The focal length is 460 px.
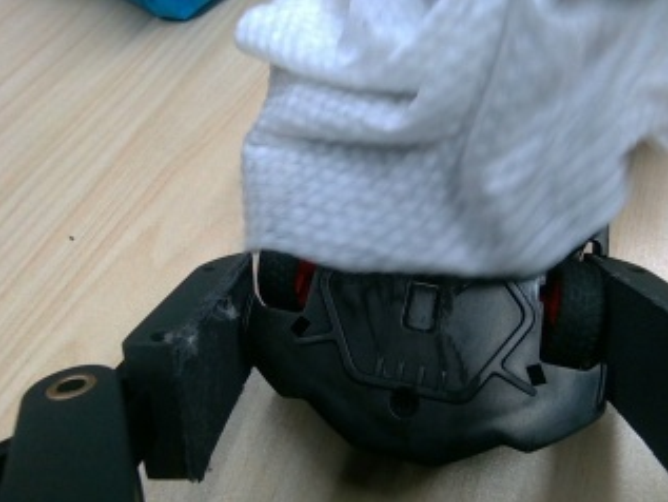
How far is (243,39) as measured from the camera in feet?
0.328

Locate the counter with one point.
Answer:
(55, 133)

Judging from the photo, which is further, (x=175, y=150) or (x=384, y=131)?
(x=175, y=150)

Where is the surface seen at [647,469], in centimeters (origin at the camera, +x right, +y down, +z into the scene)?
(6.4, 4.5, 8.7)

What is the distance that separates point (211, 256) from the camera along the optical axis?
135 mm

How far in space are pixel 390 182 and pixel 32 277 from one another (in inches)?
4.83

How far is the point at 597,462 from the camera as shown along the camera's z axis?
0.295 ft

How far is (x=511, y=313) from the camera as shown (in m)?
0.073

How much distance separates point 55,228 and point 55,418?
11.3 centimetres

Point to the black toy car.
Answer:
(424, 368)

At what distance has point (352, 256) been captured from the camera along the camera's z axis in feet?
0.251

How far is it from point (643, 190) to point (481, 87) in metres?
0.074

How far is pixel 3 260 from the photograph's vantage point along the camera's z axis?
150 millimetres

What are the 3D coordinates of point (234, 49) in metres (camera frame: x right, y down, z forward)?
(-0.038, -0.079, 0.183)

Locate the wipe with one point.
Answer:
(498,125)

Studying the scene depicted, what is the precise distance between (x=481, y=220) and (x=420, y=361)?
0.027 meters

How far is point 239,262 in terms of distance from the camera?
0.090 metres

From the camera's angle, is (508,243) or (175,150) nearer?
(508,243)

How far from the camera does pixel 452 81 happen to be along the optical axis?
0.077 meters

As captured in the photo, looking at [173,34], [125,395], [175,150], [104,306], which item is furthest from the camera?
[173,34]
